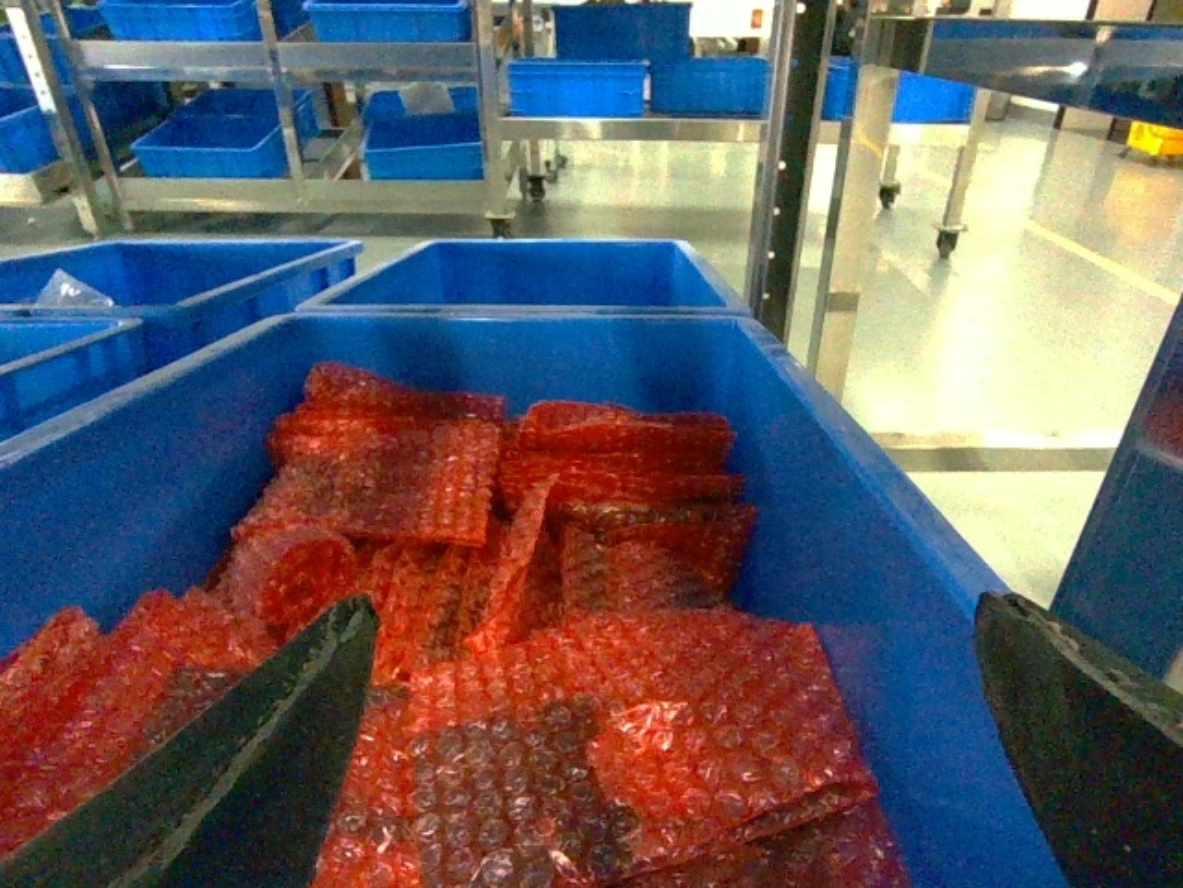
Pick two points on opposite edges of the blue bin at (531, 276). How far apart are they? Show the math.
Physical size ≈ 34.8 cm
Opposite edges: (361, 276), (719, 276)
Size in the image = 719 - 361 = 358 px
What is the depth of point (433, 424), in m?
0.495
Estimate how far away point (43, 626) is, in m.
0.292
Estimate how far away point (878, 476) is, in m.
0.275
